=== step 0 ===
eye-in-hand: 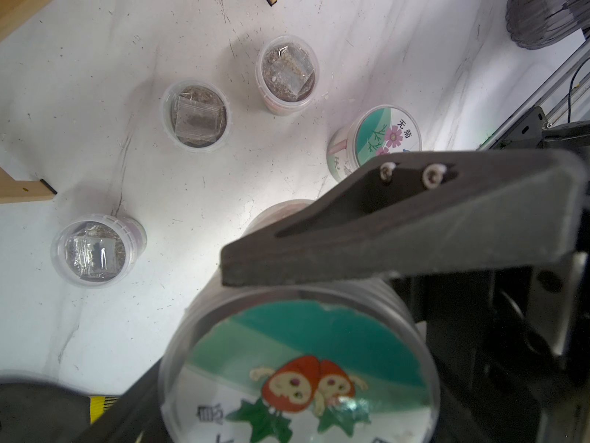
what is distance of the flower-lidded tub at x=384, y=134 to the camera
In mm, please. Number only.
264

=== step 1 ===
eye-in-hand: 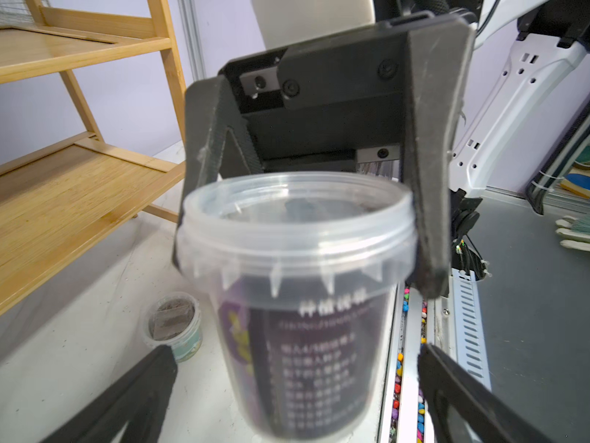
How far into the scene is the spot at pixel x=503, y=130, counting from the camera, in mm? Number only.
332

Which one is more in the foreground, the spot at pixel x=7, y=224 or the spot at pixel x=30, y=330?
spot at pixel x=7, y=224

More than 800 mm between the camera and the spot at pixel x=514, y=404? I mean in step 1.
No.

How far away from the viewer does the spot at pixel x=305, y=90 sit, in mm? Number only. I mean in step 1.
107

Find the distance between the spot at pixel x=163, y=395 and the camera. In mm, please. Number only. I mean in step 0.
73

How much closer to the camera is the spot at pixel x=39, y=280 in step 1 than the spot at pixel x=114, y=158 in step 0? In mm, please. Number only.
76

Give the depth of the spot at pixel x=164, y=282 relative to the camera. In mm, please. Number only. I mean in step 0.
323

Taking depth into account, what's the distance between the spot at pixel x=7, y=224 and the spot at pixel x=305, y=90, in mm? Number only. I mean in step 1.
355

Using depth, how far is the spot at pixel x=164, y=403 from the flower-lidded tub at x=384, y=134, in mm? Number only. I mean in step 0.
270

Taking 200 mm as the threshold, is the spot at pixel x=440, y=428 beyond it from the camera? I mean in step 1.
No.

